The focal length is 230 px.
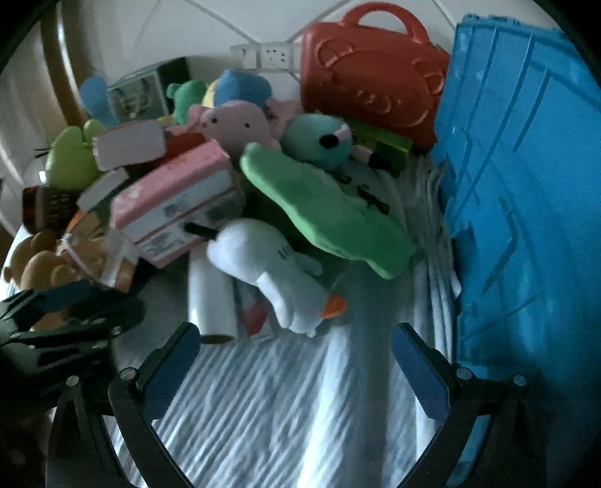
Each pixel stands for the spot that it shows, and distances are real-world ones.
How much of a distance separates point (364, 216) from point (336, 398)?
0.529 ft

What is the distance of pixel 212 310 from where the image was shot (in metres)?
0.197

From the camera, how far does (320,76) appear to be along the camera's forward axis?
31.3 centimetres

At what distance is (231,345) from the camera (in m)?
0.207

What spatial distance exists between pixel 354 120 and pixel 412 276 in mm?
274

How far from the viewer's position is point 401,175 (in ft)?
1.071

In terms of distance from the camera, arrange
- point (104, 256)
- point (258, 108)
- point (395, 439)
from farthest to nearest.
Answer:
1. point (258, 108)
2. point (104, 256)
3. point (395, 439)

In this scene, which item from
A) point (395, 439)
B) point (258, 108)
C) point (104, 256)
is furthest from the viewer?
point (258, 108)

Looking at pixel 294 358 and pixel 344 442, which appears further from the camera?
pixel 294 358

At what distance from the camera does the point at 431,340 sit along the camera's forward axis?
191 millimetres

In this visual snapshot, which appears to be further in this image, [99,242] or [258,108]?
[258,108]

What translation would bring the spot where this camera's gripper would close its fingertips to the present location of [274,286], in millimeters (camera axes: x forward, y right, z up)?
(49, -19, 12)

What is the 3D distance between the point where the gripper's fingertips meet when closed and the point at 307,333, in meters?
0.090

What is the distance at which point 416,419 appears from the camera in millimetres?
148

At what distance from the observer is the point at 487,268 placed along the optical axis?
11.4 centimetres

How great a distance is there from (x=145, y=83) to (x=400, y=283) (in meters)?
0.705

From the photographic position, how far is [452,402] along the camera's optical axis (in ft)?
0.170

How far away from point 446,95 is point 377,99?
145 mm

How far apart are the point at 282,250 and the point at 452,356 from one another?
0.625 ft

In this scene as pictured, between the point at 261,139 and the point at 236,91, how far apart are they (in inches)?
3.54

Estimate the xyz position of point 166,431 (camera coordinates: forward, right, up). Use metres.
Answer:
(0.151, -0.130, -0.176)

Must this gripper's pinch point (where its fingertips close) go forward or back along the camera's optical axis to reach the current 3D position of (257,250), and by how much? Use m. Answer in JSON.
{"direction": "forward", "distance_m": 0.047}

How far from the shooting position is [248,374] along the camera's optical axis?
0.191 m

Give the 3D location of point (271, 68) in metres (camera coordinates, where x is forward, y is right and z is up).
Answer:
(0.419, -0.062, 0.442)

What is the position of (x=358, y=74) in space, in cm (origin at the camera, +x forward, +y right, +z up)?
(28.7, 10.0, 29.7)

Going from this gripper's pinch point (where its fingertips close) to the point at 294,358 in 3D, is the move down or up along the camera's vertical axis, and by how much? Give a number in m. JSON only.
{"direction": "down", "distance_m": 0.059}

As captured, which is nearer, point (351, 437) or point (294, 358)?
point (351, 437)
